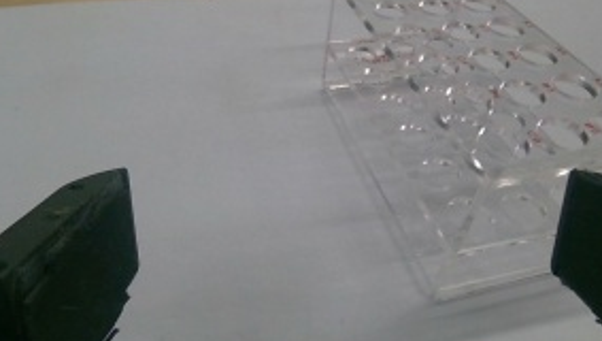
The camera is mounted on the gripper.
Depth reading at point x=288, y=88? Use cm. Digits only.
29.1
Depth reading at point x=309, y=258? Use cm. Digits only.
20.1
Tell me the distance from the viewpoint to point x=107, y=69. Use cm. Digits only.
29.5
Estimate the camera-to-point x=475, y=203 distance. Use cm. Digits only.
14.8
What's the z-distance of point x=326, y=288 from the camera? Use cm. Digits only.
19.1
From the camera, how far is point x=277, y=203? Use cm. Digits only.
22.3
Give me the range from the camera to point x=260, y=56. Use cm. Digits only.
31.5
